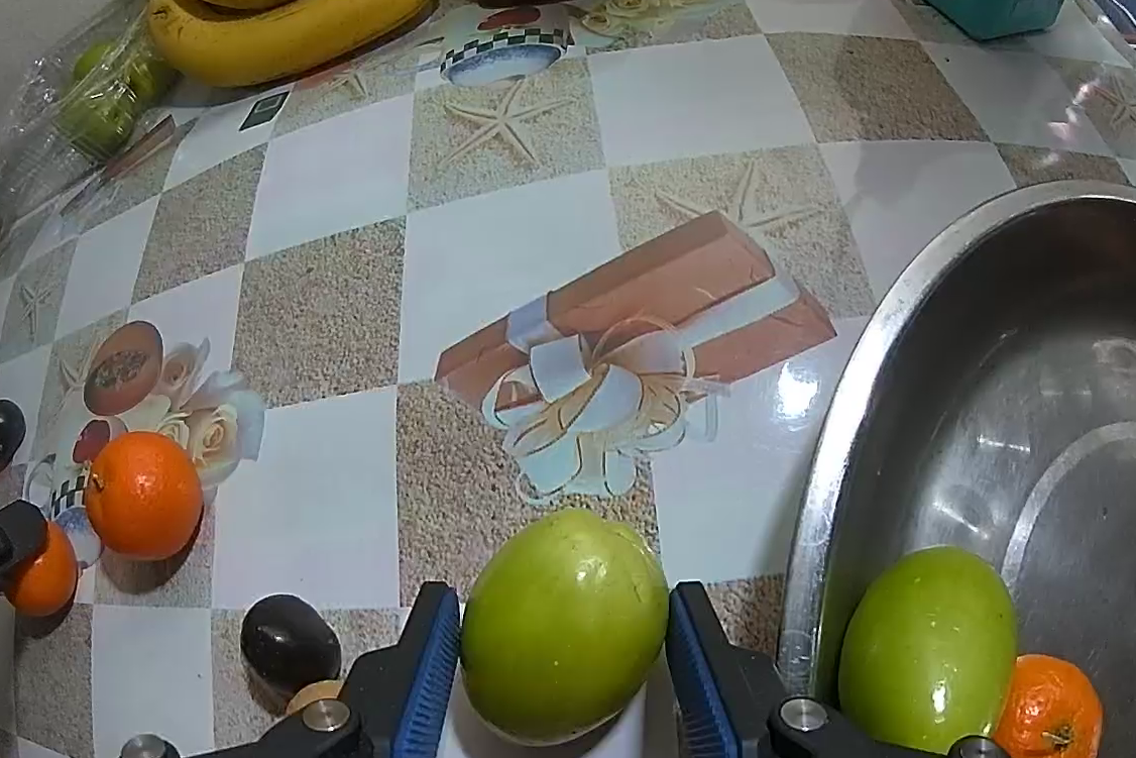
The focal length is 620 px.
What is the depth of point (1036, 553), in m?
0.12
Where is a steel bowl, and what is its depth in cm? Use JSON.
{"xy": [1063, 231], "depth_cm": 11.5}
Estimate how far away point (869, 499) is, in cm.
11.4
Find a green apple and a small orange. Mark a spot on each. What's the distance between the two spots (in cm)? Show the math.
Green apple: pixel (564, 639), depth ≈ 10.4 cm
Small orange: pixel (1047, 721), depth ≈ 8.4 cm
Offset across the image ≈ 9.8 cm
Depth offset = 10.4 − 8.4 = 2.0 cm
Distance = √(offset across the image² + depth offset²) = √(9.8² + 2.0²) = 10.0 cm
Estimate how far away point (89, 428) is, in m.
0.20
